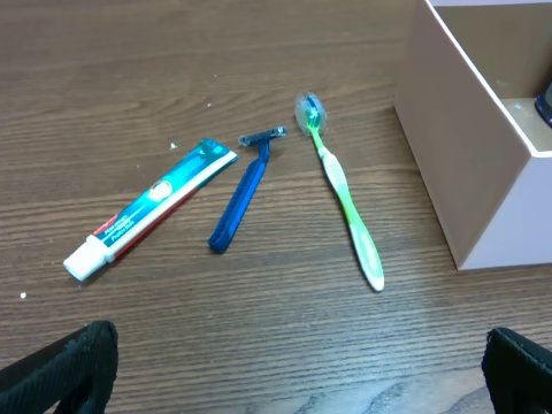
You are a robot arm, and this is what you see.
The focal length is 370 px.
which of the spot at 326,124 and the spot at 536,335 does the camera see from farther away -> The spot at 326,124
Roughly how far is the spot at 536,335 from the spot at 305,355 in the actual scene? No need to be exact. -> Around 136 mm
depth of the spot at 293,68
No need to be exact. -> Around 404 mm
